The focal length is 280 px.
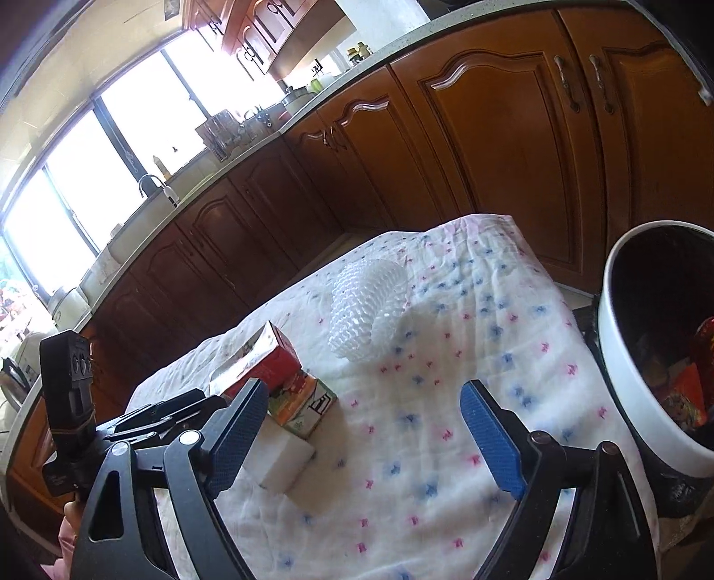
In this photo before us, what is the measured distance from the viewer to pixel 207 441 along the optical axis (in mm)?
70

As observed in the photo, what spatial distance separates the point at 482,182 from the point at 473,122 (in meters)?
0.174

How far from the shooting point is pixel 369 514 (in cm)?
13.5

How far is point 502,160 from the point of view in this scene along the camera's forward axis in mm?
519

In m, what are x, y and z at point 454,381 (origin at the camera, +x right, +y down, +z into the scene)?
(0.063, 0.052, 0.177)

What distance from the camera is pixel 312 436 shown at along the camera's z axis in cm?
20.1

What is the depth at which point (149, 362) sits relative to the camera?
1.255 m

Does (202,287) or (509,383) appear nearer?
(509,383)

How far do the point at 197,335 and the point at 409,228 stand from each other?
127.0 centimetres

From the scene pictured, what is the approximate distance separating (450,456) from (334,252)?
1.484m

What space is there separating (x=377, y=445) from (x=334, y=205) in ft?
4.627

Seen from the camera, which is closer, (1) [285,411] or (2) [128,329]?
(1) [285,411]

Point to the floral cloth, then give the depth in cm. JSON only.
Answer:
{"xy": [401, 490], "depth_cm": 13.8}

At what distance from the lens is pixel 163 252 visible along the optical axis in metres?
1.143

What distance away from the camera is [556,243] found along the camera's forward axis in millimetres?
560

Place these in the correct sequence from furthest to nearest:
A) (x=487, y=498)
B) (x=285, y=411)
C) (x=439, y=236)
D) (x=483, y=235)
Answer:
1. (x=439, y=236)
2. (x=483, y=235)
3. (x=285, y=411)
4. (x=487, y=498)

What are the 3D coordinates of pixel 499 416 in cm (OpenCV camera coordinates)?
(4.8, 3.9, 8.2)

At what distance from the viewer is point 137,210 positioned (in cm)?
133.1
